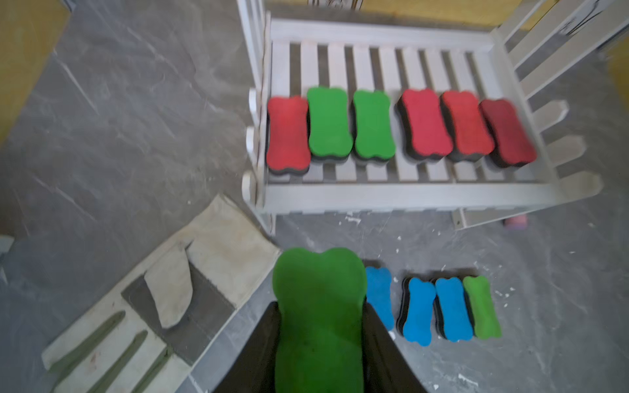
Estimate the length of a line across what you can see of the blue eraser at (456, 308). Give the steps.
Real size ≈ 3.6 cm
Opposite edges: (440, 312), (466, 306)
Apparent size = √((466 - 440)² + (312 - 306)²) = 27 px
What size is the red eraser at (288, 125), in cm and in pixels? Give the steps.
Real size ≈ 6.9 cm
Opposite edges: (288, 98), (288, 172)
Apparent size = 172 - 98 = 74 px
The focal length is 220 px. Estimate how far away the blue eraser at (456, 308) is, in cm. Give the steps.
Depth = focal length · real size / apparent size = 220 · 3.6 / 27 = 29.3 cm
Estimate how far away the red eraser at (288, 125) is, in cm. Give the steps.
Depth = focal length · real size / apparent size = 220 · 6.9 / 74 = 20.5 cm
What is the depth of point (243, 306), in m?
0.284
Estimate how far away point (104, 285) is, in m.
0.277
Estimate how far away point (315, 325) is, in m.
0.083
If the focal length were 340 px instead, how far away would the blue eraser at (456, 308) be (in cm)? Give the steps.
Depth = focal length · real size / apparent size = 340 · 3.6 / 27 = 45.3 cm
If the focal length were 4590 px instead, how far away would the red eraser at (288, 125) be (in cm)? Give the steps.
Depth = focal length · real size / apparent size = 4590 · 6.9 / 74 = 428.0 cm
